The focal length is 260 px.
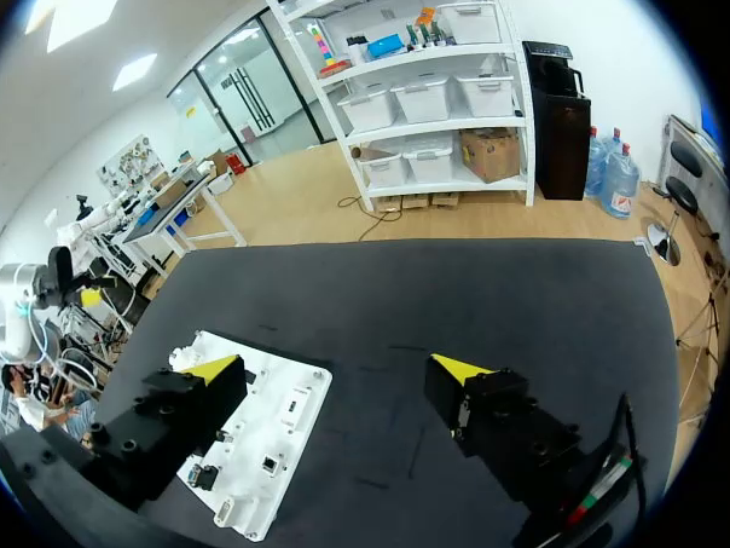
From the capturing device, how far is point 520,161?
121.2 cm

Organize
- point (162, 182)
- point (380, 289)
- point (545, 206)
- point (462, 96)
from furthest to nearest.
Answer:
point (162, 182)
point (545, 206)
point (462, 96)
point (380, 289)

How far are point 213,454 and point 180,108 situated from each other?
176.45 inches

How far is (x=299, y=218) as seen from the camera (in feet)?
6.391

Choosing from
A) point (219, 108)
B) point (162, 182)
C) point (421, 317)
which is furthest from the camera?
point (219, 108)

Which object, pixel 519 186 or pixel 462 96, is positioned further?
pixel 519 186

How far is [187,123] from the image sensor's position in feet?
9.086

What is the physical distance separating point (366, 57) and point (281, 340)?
56.39 inches

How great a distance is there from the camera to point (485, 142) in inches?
44.33

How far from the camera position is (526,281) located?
279mm

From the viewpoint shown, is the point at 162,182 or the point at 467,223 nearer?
the point at 467,223

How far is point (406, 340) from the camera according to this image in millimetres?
289

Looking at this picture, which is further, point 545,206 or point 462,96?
point 545,206

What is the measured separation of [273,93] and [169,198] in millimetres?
2078

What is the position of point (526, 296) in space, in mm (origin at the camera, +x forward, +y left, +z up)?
(266, -197, -28)

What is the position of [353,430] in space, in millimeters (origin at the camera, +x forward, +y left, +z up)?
(236, 10, -166)

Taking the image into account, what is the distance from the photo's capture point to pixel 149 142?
7.349ft

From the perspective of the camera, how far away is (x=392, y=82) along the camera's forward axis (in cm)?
126.7

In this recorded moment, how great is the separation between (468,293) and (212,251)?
2.118ft

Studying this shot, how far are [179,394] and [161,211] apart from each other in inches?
80.85

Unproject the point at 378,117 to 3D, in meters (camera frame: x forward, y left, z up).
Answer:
(1.270, -0.094, 0.891)

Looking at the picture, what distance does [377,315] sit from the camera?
12.84 inches

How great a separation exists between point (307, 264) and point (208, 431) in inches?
15.13
